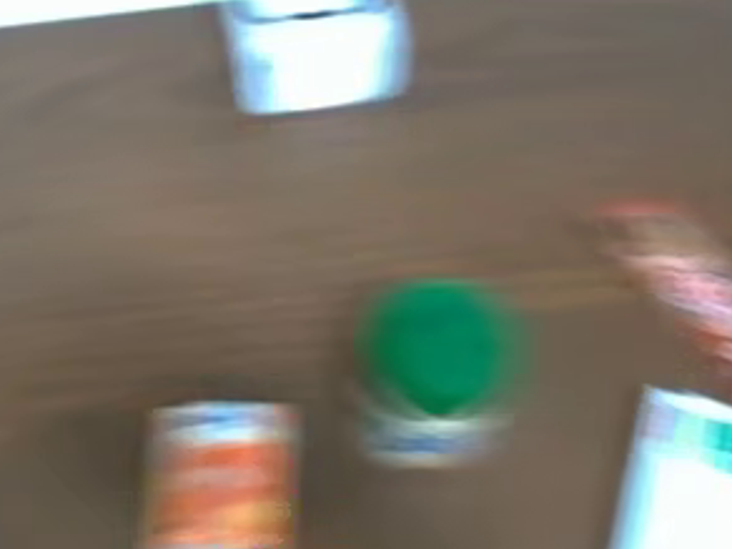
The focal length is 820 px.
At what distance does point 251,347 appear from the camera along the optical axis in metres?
0.464

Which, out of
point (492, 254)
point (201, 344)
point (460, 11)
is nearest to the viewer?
point (201, 344)

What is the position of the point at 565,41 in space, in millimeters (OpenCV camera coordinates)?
(162, -191, 663)

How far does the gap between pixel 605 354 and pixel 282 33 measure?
29.1 centimetres

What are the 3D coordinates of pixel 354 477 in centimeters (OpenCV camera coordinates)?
(-0.6, 10.5, 42.1)

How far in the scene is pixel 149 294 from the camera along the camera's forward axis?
1.576 ft

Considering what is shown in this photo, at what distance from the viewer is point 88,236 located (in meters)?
0.503

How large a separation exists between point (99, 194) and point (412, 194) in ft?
0.673

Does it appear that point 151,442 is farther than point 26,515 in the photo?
Yes

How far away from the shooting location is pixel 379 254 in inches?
20.19

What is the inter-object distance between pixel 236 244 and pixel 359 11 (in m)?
0.185

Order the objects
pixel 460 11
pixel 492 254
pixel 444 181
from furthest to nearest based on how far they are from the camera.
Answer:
pixel 460 11
pixel 444 181
pixel 492 254

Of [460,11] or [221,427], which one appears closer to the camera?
[221,427]

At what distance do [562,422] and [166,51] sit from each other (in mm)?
397

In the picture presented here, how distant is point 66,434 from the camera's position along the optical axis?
1.389 ft

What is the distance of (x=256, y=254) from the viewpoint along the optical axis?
505 mm

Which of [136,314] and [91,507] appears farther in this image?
[136,314]

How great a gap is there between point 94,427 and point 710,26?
58.7 cm

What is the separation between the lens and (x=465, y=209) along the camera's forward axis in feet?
1.780

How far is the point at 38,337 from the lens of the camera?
45.8cm

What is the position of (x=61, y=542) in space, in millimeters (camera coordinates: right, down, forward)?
(-146, 129, 389)

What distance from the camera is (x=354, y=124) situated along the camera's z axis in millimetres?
583

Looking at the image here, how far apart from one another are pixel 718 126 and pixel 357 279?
31.5 centimetres
